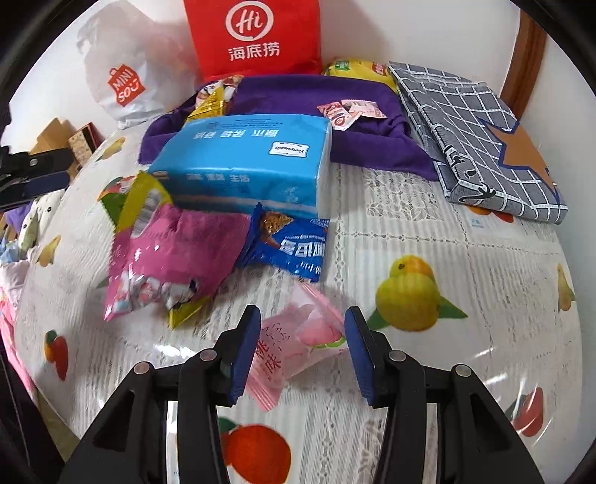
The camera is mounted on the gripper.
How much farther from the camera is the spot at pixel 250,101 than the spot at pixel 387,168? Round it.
about 4 inches
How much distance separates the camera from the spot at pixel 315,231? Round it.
about 7 inches
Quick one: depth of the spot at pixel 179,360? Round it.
about 5 inches
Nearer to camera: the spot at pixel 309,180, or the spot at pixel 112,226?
the spot at pixel 309,180
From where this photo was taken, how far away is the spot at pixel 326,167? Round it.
about 7 inches
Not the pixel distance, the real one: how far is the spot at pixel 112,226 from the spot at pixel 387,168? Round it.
about 13 inches
